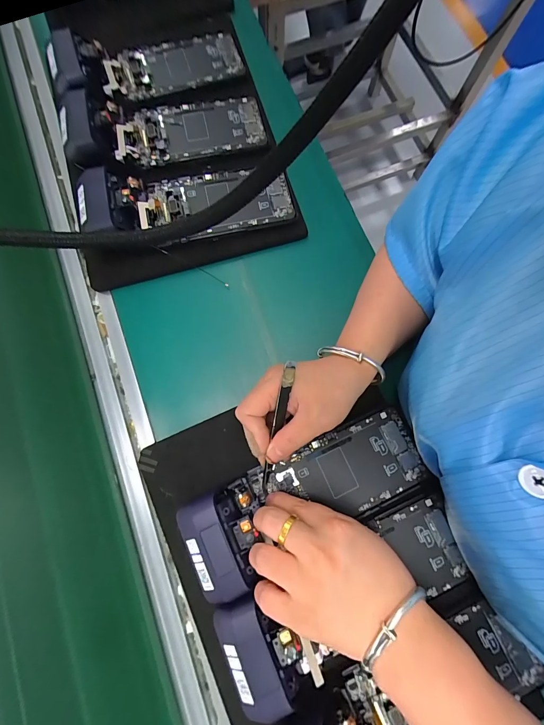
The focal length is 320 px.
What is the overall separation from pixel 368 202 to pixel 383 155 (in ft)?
0.515

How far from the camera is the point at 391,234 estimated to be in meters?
0.303

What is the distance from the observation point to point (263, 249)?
0.373 m

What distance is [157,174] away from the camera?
378mm

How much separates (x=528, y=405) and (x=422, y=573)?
0.193 meters

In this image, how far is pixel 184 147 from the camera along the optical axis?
0.387 m

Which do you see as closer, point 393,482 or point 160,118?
point 393,482

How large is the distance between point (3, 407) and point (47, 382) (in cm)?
5.3

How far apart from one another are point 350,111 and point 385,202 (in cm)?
37.4

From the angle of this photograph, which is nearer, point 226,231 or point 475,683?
point 475,683

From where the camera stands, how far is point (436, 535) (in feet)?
0.949

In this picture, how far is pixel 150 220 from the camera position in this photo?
352 millimetres

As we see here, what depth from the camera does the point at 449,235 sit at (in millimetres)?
259

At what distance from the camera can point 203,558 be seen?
9.99 inches

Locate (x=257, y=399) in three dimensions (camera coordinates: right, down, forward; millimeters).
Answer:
(-11, 30, 260)

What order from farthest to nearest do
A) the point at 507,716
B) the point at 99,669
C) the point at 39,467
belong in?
1. the point at 39,467
2. the point at 99,669
3. the point at 507,716

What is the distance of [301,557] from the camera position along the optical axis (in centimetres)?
21.7

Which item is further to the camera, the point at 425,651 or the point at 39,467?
the point at 39,467

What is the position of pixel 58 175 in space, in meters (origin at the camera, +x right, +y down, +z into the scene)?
(-0.276, -0.242, 0.414)

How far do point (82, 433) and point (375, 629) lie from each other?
1.042 feet

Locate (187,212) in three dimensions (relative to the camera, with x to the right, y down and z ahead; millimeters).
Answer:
(-95, -170, 362)

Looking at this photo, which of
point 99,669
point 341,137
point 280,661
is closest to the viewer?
point 280,661

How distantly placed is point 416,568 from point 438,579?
1.9 centimetres
